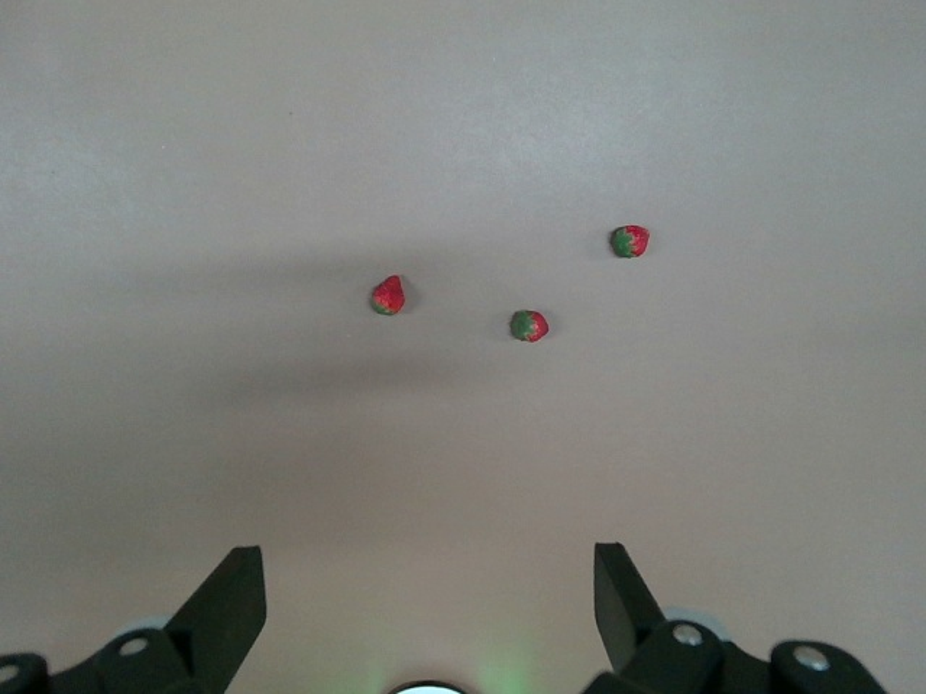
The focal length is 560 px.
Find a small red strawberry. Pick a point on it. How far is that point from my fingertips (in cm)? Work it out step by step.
Where the fingertips would meet: at (429, 553), depth ≈ 16.4 cm
Small red strawberry: at (387, 300), depth ≈ 54.7 cm
Ahead = object depth - fingertip depth = 54.7 - 16.4 = 38.3 cm
Right of the fingertips ≈ -6.7 cm
Down from the fingertips ≈ -10.8 cm
Straight-line distance = sqrt(ahead^2 + right^2 + down^2) = sqrt(38.3^2 + (-6.7)^2 + (-10.8)^2) = 40.4 cm
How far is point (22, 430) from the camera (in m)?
0.61
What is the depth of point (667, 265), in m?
0.56
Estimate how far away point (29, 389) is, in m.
0.59
